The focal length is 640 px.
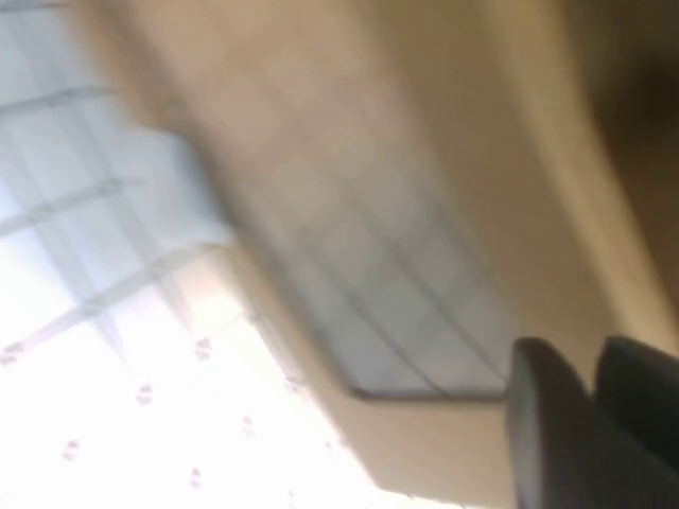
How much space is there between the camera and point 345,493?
1.258 feet

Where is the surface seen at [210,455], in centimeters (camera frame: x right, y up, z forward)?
(-6.1, -9.8, 32.6)

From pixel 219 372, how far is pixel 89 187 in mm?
118

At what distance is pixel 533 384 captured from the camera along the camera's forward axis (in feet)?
0.313

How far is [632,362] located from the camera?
0.100 meters

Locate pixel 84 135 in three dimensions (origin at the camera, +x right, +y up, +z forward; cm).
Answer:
(-12.8, 6.6, 33.4)

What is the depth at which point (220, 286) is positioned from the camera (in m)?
0.366

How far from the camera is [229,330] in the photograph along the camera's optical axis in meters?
0.360

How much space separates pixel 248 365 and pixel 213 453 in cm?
5.4

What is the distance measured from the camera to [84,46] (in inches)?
13.73

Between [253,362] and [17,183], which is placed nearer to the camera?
[17,183]

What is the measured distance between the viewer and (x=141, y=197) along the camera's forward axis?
13.62 inches

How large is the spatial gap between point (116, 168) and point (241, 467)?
17.1 centimetres

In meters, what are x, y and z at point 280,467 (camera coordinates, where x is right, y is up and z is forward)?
(-0.028, -0.114, 0.356)

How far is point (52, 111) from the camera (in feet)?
1.068

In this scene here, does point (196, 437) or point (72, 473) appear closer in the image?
point (72, 473)

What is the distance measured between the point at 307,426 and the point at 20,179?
204 millimetres

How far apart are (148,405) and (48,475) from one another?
5.5 centimetres

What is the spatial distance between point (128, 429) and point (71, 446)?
2.8cm

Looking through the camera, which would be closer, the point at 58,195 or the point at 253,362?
the point at 58,195

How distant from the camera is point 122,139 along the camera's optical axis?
0.350 metres
